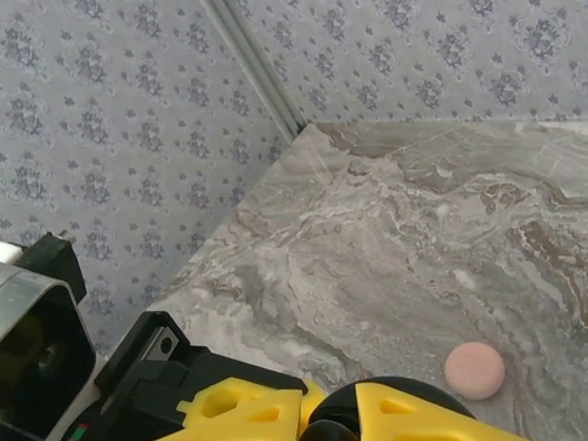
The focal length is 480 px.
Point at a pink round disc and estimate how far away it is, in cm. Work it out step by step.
Pixel: (474, 368)
Edge pixels: (449, 354), (500, 386)
Size in pixels = sqrt((500 - 449)^2 + (386 - 354)^2) = 60 px
Real size ≈ 4.7 cm
Depth = focal length * real size / size in pixels = 480 * 4.7 / 60 = 37.6 cm
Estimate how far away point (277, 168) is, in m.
0.825
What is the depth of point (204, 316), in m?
0.634
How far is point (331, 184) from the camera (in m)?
0.715
